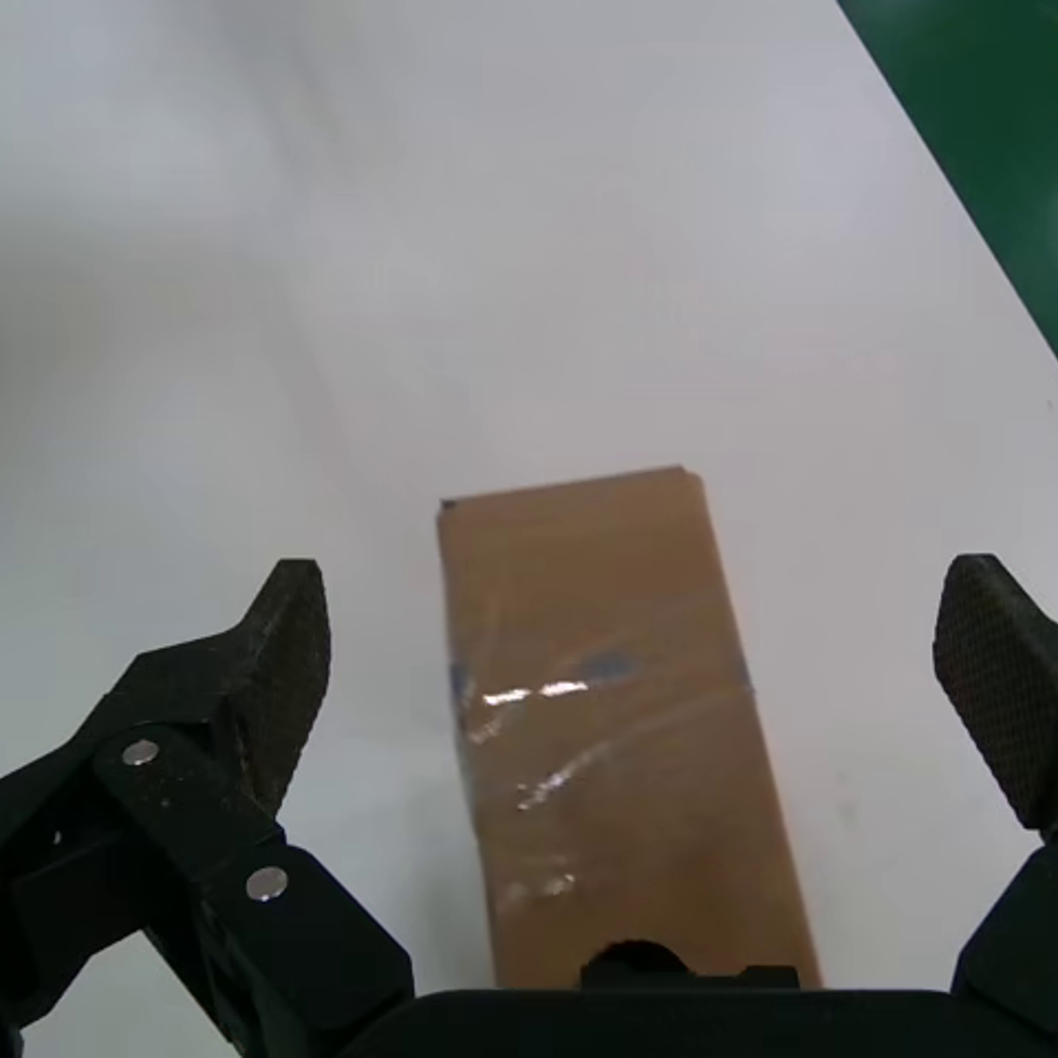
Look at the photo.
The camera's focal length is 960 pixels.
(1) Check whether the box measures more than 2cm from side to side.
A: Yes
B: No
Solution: A
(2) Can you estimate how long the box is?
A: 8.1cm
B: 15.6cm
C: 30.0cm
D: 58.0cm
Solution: A
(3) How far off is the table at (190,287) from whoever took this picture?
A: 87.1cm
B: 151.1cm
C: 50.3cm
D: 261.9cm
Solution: C
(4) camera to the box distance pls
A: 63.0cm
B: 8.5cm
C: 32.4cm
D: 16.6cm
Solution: D
